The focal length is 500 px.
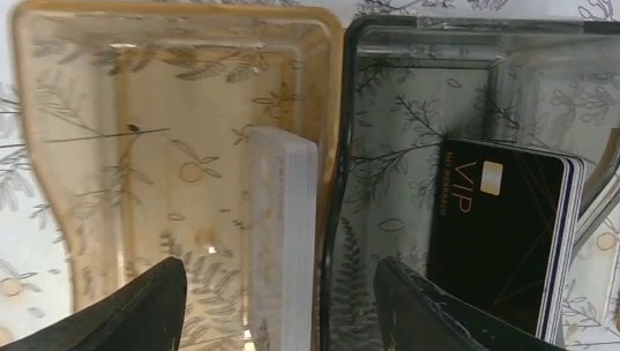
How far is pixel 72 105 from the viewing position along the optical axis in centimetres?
18.2

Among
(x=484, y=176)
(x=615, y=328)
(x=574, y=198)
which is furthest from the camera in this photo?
(x=615, y=328)

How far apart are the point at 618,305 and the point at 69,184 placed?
24.0 cm

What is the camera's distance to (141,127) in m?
0.187

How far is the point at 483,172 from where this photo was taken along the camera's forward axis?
0.591 ft

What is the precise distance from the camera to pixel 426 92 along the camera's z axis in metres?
0.197

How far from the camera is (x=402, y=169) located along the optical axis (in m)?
0.202

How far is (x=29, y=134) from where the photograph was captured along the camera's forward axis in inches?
7.18

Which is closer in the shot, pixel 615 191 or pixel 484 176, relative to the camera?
pixel 484 176

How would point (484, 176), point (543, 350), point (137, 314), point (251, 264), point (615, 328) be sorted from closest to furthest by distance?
1. point (543, 350)
2. point (137, 314)
3. point (484, 176)
4. point (251, 264)
5. point (615, 328)

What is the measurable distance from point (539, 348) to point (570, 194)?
0.085 meters

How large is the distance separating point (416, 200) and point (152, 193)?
10.5 centimetres

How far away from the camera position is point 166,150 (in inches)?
7.46

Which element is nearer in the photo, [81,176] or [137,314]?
[137,314]

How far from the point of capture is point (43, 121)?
18.2 centimetres

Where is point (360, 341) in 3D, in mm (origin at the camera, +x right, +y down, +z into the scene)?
(22, 73, 216)

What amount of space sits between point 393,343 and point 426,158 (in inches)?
3.76

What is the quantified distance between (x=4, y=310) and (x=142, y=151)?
0.291 ft

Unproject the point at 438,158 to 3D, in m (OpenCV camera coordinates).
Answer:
(0.051, -0.006, 0.203)

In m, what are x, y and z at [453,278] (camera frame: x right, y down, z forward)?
(0.056, 0.041, 0.196)

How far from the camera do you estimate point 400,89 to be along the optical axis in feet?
0.642

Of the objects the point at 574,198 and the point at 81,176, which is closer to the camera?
the point at 574,198

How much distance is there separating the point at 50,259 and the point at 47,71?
7.3 cm
